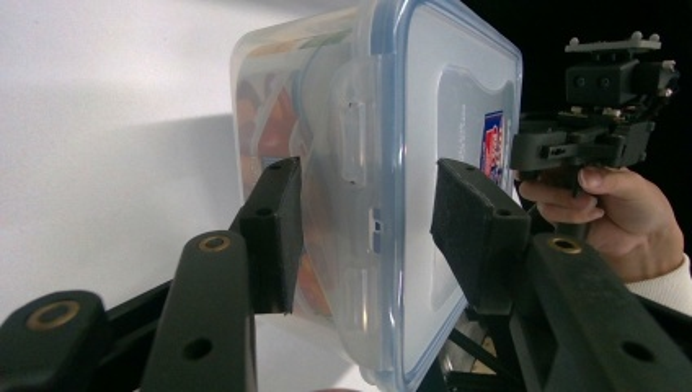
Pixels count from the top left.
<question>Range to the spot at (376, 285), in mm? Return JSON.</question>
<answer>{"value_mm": 101}</answer>
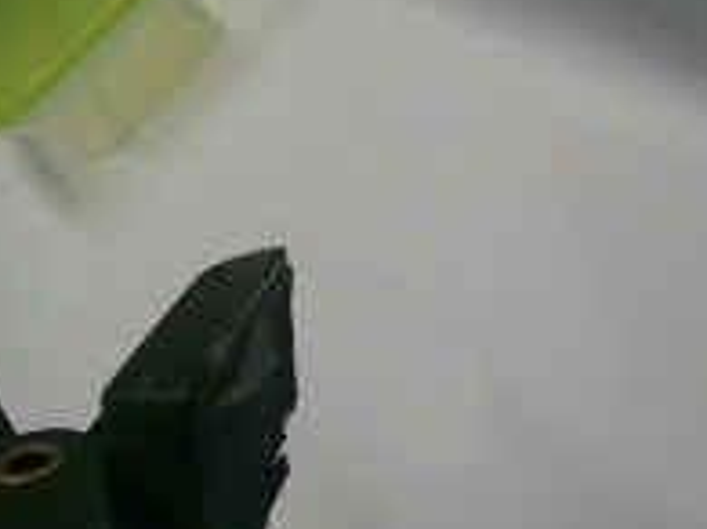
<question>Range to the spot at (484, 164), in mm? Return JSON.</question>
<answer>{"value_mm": 260}</answer>
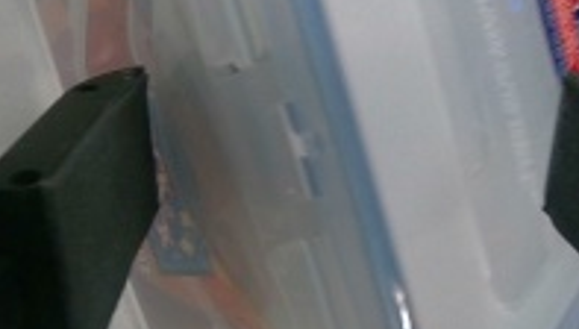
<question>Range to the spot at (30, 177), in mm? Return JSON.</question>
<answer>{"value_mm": 68}</answer>
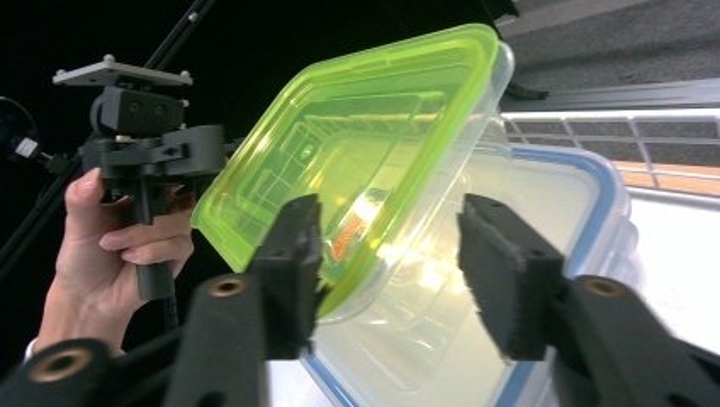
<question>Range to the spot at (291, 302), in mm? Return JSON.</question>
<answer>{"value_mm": 73}</answer>
